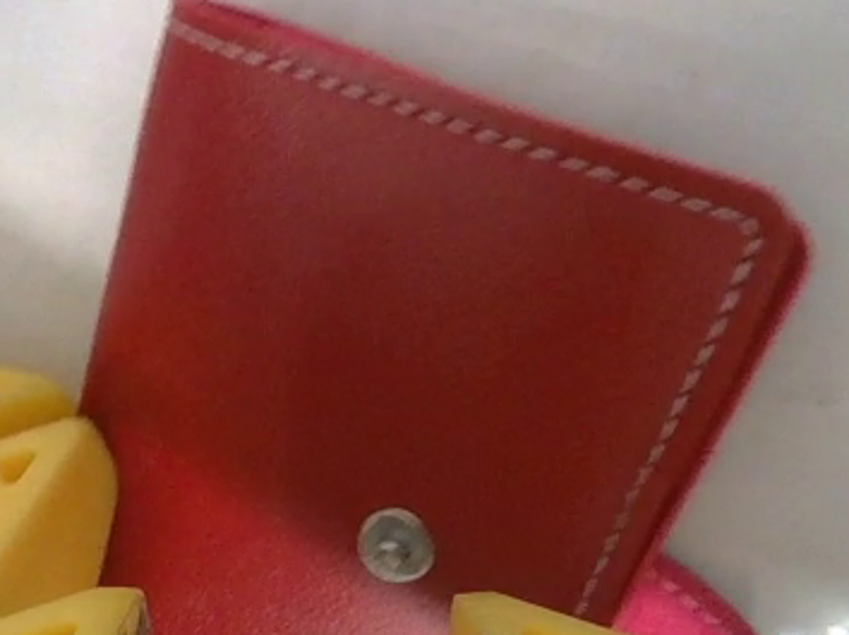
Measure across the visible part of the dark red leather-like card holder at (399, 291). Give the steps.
Physical size ≈ 7.4 cm
Edge pixels: (90, 372), (641, 563)
Size in pixels = √((641 − 90)² + (563 − 372)²) = 583 px
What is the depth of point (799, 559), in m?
0.11
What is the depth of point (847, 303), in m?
0.10
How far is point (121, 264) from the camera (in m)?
0.12
